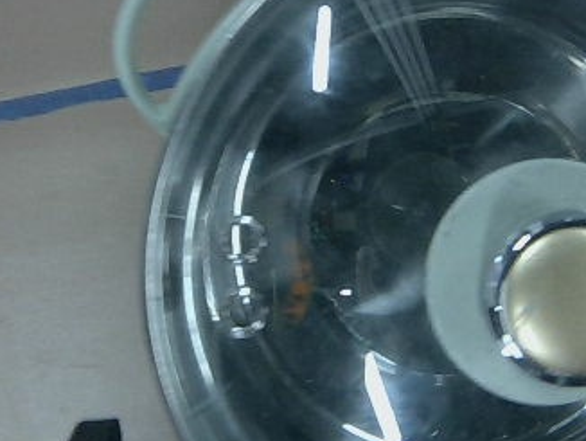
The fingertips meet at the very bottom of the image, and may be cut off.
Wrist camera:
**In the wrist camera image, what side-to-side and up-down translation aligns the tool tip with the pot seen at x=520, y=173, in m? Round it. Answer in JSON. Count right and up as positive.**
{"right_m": 0.05, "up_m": 0.04}

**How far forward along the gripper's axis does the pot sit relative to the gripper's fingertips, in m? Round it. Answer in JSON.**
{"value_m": 0.09}

